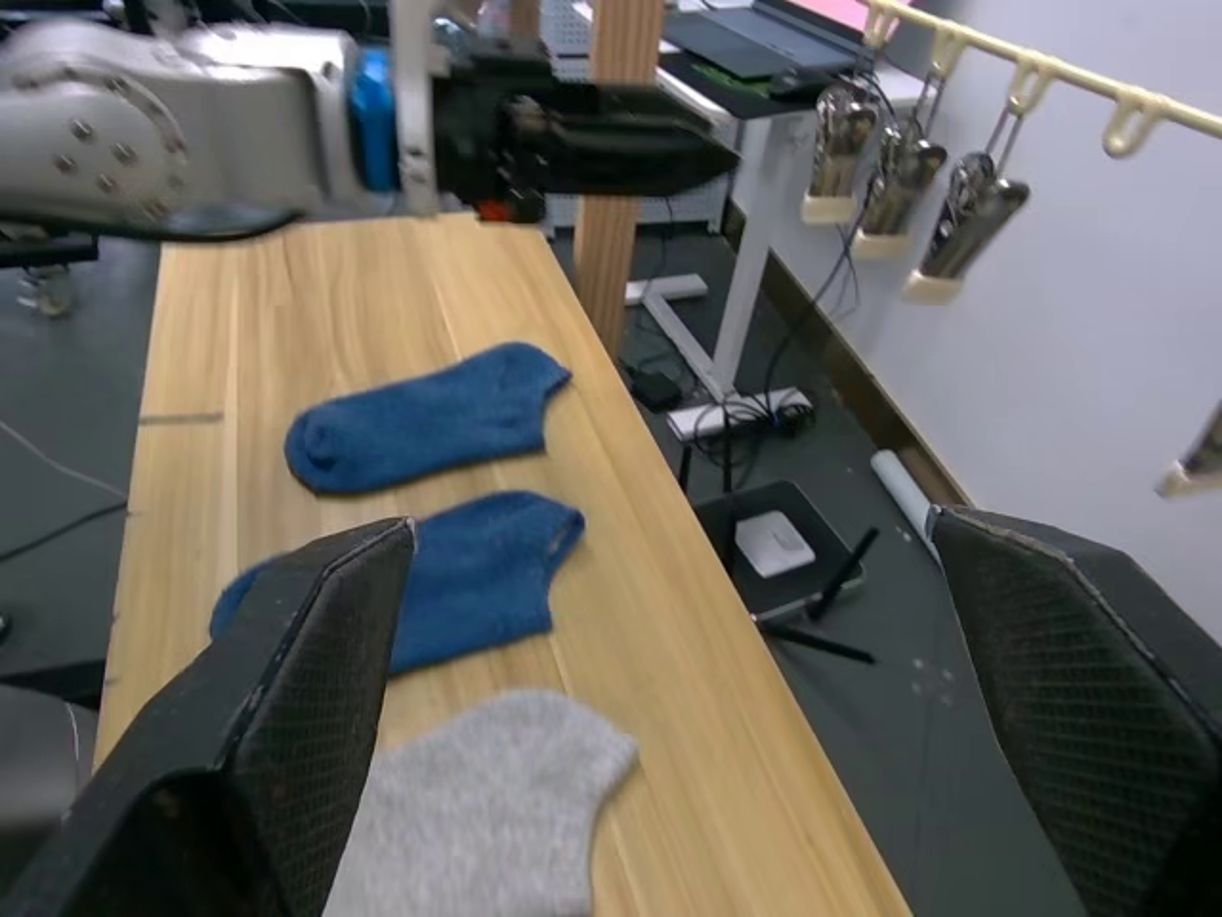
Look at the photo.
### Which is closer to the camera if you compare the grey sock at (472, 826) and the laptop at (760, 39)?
grey sock

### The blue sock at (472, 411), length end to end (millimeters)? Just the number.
171

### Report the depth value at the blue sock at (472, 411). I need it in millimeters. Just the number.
465

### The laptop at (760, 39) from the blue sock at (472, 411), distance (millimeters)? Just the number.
1052

